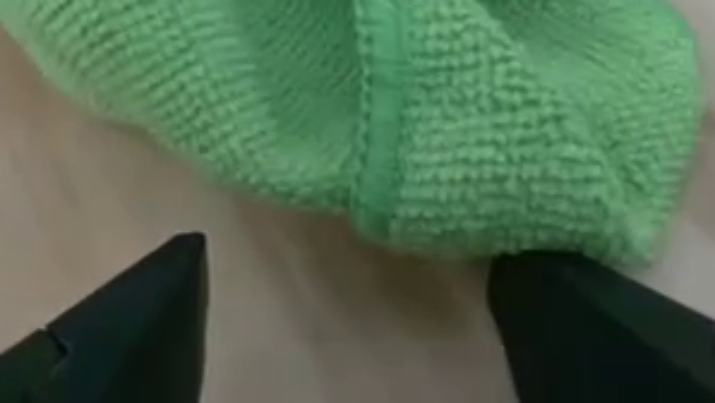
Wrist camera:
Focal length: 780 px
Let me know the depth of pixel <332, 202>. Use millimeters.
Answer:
approximately 97mm
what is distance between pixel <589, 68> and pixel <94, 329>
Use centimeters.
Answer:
approximately 7.3cm
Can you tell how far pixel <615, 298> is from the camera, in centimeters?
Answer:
approximately 8.6cm
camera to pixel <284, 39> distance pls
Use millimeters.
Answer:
approximately 112mm
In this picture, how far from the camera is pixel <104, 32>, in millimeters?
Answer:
approximately 95mm
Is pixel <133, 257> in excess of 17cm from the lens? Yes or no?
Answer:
no
